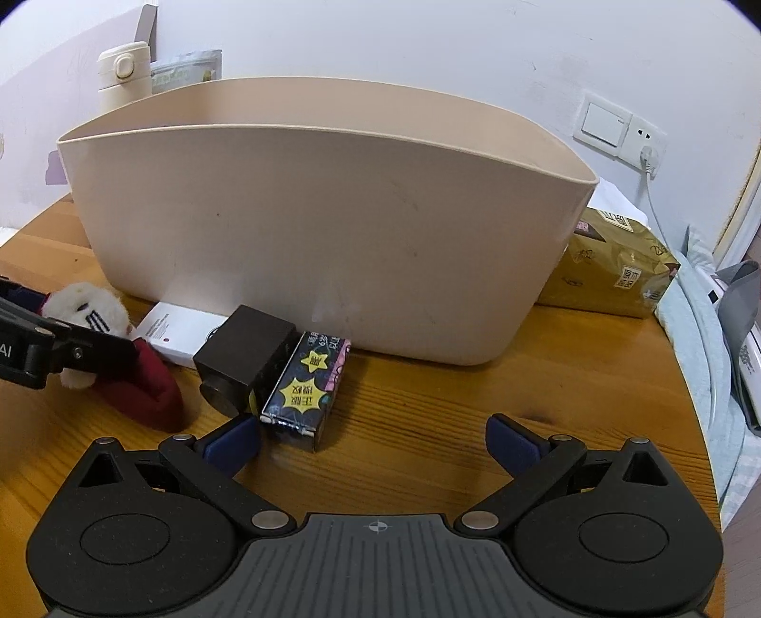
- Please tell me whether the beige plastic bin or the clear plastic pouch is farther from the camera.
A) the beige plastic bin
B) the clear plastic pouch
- B)
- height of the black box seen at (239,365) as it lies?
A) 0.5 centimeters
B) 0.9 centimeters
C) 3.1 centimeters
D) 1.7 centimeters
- C)
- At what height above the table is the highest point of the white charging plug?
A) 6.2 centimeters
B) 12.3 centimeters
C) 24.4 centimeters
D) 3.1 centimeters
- B)
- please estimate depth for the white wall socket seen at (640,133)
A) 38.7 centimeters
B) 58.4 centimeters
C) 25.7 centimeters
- A)
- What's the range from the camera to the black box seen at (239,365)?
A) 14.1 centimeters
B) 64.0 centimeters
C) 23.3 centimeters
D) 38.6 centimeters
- A)
